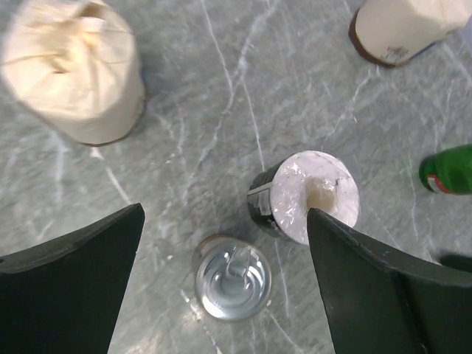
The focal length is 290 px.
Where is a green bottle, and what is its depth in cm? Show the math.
Location: (445, 171)
Edge pixels: (445, 150), (445, 192)
Size in the image = 192 - 150 = 42 px
Actual size ≈ 5.9 cm
Distance = focal length · actual size / size in the image = 290 · 5.9 / 42 = 40.7 cm
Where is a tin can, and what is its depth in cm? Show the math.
Location: (233, 276)
Edge pixels: (231, 237), (231, 320)
Size in the image = 320 - 237 = 83 px
Actual size ≈ 7.5 cm
Distance = focal length · actual size / size in the image = 290 · 7.5 / 83 = 26.2 cm
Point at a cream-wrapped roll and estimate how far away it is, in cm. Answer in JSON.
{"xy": [71, 66], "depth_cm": 25.3}
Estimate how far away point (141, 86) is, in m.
0.331
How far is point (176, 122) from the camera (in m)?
0.384
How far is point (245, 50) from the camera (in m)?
0.414
